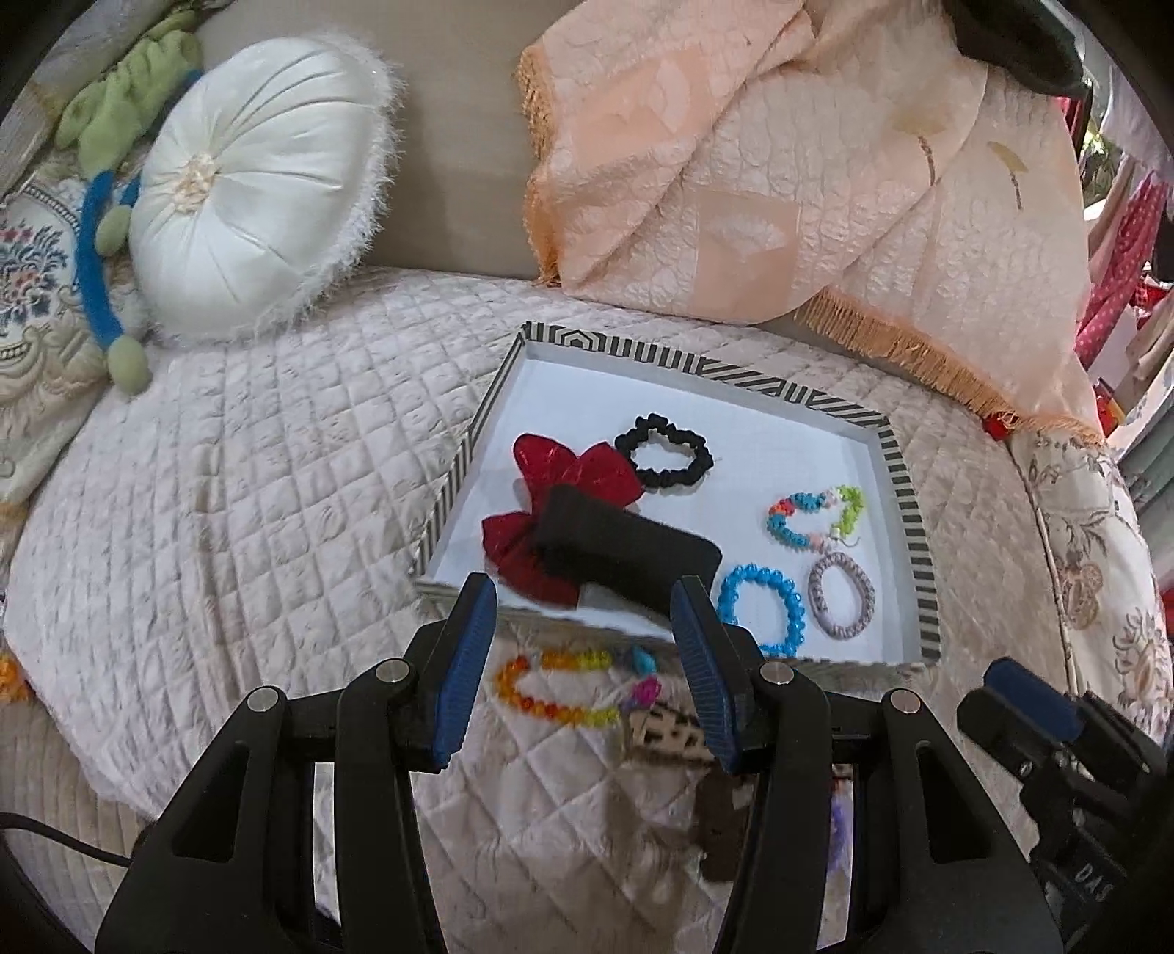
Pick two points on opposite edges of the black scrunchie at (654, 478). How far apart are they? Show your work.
True size: about 6.2 cm
Opposite edges: (635, 421), (694, 484)
Size in pixels = sqrt((694 - 635)^2 + (484 - 421)^2) = 86 px
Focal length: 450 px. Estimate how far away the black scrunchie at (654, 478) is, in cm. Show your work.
Distance from the camera = focal length * true size / size in pixels = 450 * 6.2 / 86 = 32.4 cm
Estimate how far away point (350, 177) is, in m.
0.311
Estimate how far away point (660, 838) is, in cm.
17.5
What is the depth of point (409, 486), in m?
0.292
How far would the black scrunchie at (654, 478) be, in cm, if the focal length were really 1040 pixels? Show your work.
Distance from the camera = focal length * true size / size in pixels = 1040 * 6.2 / 86 = 75.0 cm
